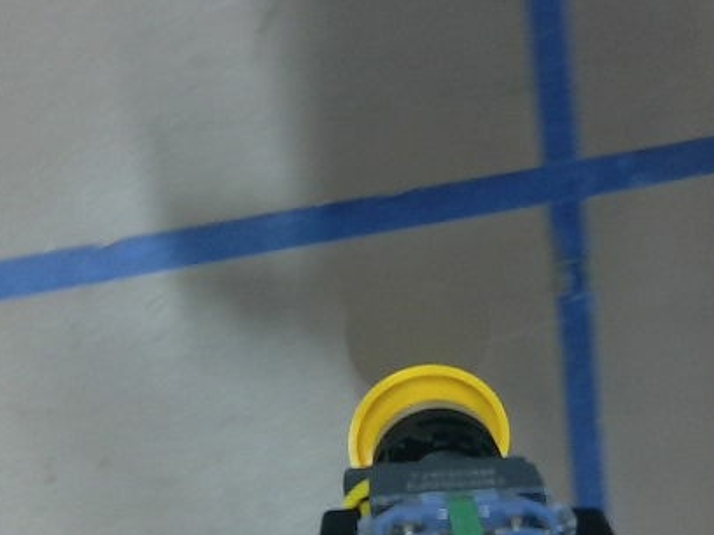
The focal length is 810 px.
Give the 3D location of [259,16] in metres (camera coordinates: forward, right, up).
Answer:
(0.211, -0.025, 0.065)

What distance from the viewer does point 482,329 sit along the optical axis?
0.232 m

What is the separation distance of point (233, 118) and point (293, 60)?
0.022m

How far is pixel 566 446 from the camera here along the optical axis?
9.52 inches

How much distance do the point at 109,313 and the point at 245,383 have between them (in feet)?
0.138

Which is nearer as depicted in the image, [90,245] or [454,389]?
[454,389]

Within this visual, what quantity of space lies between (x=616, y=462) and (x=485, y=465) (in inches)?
4.12

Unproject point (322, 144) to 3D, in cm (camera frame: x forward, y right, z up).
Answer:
(21.9, -0.9, 3.3)

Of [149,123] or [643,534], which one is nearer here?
[149,123]

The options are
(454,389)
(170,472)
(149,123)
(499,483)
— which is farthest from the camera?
(170,472)

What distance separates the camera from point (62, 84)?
21.2 centimetres

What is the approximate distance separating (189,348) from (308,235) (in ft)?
0.151

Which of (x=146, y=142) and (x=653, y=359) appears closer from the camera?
(x=146, y=142)

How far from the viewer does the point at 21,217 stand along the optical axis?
21.8cm

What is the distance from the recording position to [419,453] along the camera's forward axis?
17.2 centimetres

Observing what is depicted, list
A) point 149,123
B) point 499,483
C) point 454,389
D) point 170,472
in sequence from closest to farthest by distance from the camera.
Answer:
point 499,483, point 454,389, point 149,123, point 170,472

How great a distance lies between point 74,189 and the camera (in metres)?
0.218

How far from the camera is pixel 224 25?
211 mm

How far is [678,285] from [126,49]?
16.6 cm

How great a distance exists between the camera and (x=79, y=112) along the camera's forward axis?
214mm

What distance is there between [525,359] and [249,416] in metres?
0.082

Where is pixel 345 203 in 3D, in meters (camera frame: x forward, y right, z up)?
(0.223, -0.003, 0.018)

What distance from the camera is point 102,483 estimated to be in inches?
9.28
